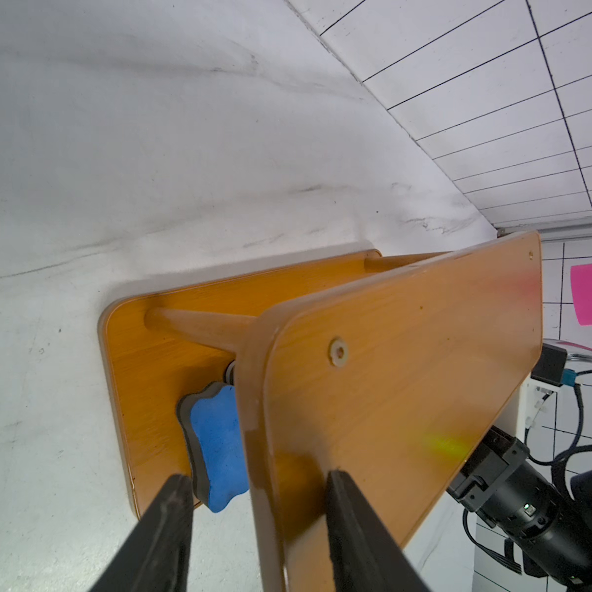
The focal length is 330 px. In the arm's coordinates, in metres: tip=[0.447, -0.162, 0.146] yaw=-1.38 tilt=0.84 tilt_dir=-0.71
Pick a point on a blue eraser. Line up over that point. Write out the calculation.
Blue eraser: at (219, 440)
Where the gripper would land: (249, 485)
Gap right in the image ≈ 0.059 m, ignoring height (the point only appears left of the landing spot because of the viewpoint)
Gap up in the image ≈ -0.031 m, ignoring height (the point only appears above the landing spot because of the viewpoint)
Image right, in the arm's axes = (cos(yaw), sin(yaw)) = (cos(-1.38), sin(-1.38)) = (0.190, -0.982)
Image up, in the arm's axes = (-sin(yaw), cos(yaw)) = (0.982, 0.190)
Move = gap right * image right + gap up * image up = 0.059 * (0.190, -0.982) + (-0.031) * (0.982, 0.190) = (-0.019, -0.064) m
Goal = tip + move = (0.447, -0.162) + (-0.019, -0.064) = (0.428, -0.226) m
Length of the move = sqrt((-0.019)^2 + (-0.064)^2) = 0.067 m
Lined up already (within 0.02 m)? 0.067 >= 0.02, so no
